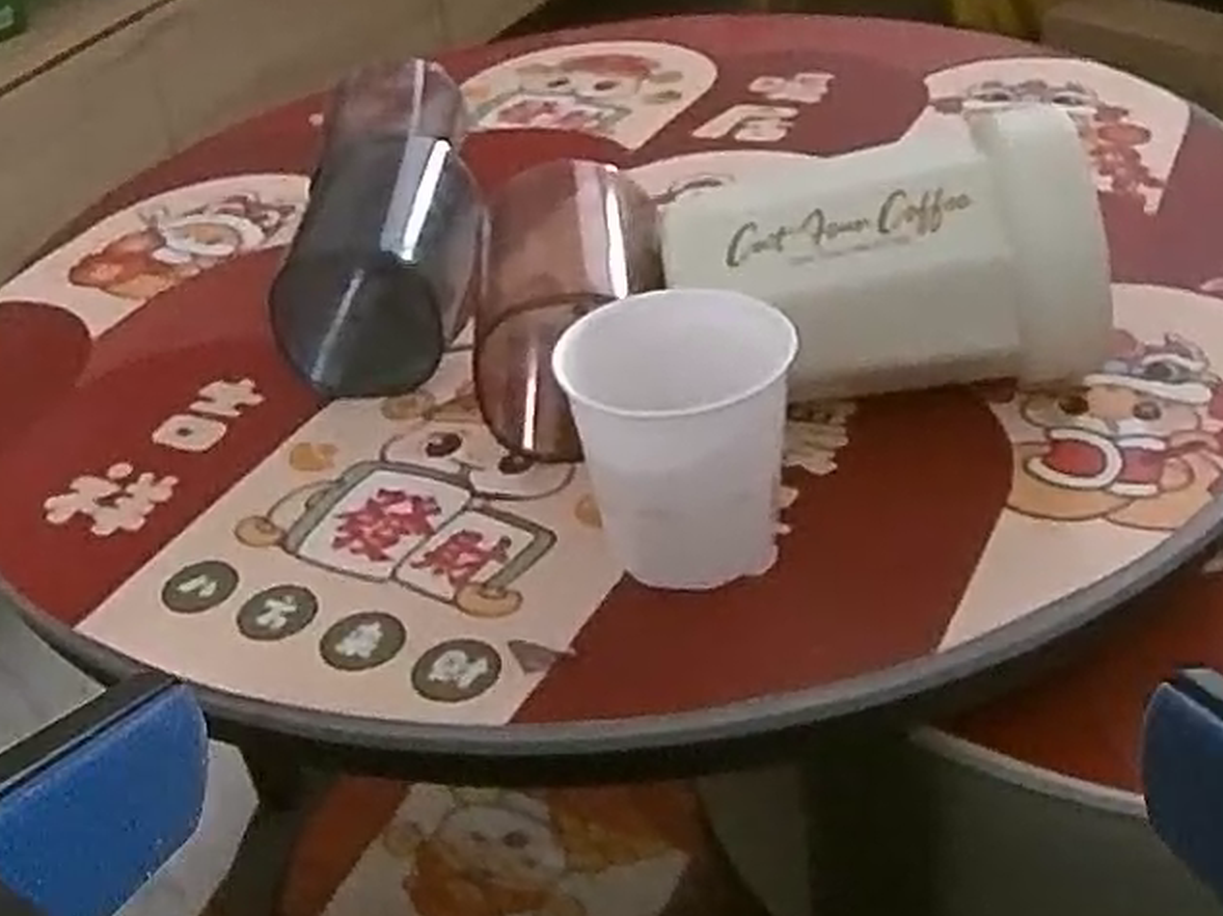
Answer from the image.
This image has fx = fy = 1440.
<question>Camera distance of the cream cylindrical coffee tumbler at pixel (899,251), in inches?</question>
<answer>17 in.</answer>
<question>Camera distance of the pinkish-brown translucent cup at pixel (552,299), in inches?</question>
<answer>17 in.</answer>
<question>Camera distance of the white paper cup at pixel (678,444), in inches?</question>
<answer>14 in.</answer>
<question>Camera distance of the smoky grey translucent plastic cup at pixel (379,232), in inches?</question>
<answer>19 in.</answer>
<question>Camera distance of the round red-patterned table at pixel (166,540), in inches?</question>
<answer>17 in.</answer>
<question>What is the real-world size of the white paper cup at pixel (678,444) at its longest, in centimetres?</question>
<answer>8 cm.</answer>
